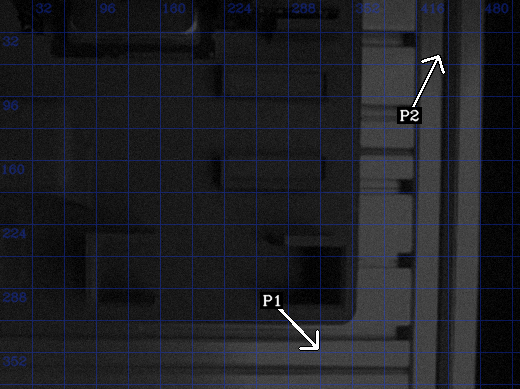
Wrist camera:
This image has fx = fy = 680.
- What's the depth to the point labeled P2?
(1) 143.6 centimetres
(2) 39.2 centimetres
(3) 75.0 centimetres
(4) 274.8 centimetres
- 2
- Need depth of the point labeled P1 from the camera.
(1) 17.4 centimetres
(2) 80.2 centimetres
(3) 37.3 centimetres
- 3
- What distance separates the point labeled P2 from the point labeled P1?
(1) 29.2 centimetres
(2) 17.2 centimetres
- 2
